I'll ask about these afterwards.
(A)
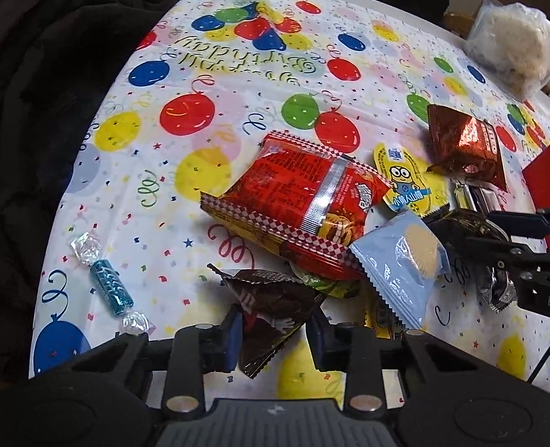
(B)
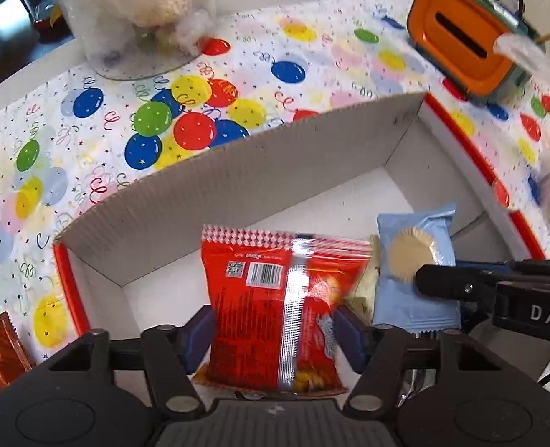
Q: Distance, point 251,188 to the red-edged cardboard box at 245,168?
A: About 25 millimetres apart.
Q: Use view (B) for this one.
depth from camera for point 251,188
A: Close to 219 millimetres.
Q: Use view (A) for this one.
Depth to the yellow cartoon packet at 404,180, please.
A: 238 millimetres.
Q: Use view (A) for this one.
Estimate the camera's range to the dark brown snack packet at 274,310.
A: Depth: 134 millimetres.
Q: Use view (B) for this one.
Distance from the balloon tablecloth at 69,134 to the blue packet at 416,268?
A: Estimated: 369 millimetres.
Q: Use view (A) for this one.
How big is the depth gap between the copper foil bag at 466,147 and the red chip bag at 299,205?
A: The copper foil bag at 466,147 is 71 millimetres farther back.
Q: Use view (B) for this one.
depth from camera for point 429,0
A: 335 millimetres.
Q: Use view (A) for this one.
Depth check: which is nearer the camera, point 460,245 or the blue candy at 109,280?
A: I'd say the blue candy at 109,280.
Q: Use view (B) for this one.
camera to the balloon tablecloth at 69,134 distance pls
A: The balloon tablecloth at 69,134 sits about 296 millimetres away.
